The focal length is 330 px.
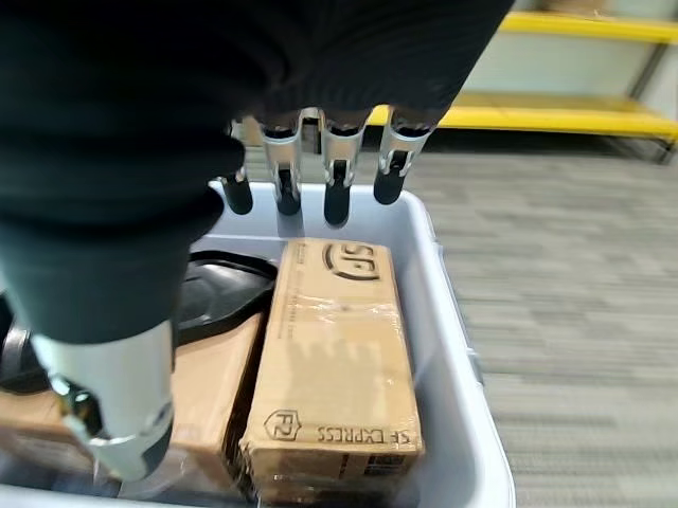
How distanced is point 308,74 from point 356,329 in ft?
0.67

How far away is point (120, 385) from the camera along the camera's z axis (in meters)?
0.08

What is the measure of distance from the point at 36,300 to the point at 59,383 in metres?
0.03

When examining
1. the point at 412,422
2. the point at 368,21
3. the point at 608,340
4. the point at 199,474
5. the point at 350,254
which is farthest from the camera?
the point at 608,340

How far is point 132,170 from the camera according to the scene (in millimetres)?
50

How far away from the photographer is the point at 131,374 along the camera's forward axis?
3.21 inches

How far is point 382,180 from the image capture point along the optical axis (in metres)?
0.15

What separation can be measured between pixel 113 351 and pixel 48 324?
1.4cm

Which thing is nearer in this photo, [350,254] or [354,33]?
[354,33]

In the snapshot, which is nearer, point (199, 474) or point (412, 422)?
point (412, 422)

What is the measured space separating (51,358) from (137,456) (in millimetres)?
44

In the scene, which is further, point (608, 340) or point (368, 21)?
point (608, 340)

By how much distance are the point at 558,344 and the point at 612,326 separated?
189mm

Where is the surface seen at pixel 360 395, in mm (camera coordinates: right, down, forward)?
(24, 81, 215)

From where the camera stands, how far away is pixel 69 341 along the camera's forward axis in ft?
0.23

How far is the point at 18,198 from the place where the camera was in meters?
0.05

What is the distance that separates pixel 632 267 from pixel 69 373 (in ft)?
4.68

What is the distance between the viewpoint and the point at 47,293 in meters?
0.06

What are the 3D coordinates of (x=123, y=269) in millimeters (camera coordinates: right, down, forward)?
(-38, 0, 64)

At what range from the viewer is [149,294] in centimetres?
7.2

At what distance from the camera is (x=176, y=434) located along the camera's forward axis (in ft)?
0.72

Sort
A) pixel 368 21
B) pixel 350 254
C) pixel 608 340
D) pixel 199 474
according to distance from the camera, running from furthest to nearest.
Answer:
1. pixel 608 340
2. pixel 350 254
3. pixel 199 474
4. pixel 368 21

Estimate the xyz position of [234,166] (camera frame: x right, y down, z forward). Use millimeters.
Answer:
(-18, -21, 67)
